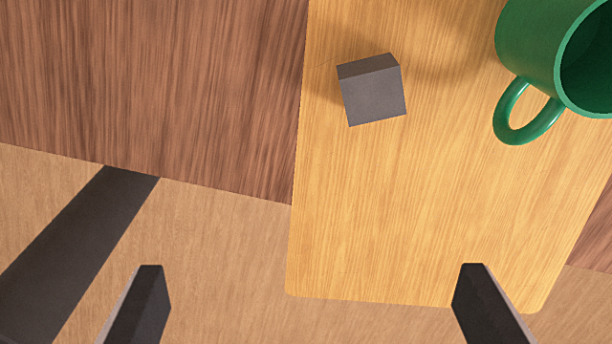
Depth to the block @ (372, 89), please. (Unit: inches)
9.9 inches
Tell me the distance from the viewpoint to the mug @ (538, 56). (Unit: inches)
8.5 inches
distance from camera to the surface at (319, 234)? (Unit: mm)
352 millimetres
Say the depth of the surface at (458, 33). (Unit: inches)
10.6 inches
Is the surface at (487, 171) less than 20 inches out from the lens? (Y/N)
Y
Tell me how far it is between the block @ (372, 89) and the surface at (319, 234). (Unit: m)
0.147 metres
